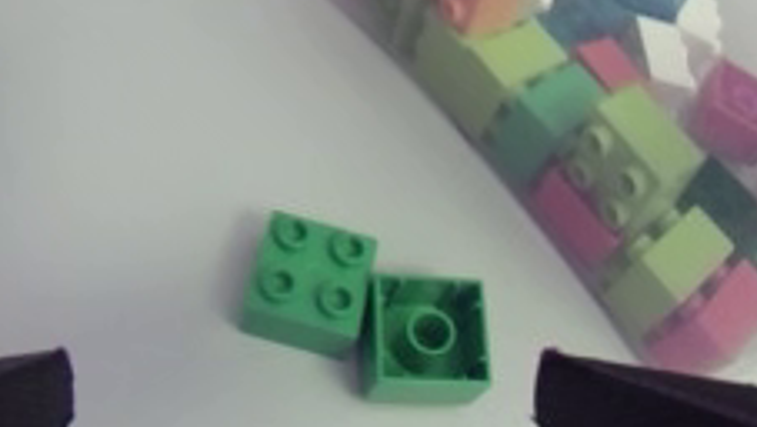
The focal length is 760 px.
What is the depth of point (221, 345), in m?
0.211
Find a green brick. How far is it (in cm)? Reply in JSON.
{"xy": [301, 308], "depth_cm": 20.2}
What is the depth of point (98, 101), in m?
0.251
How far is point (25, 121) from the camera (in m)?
0.242
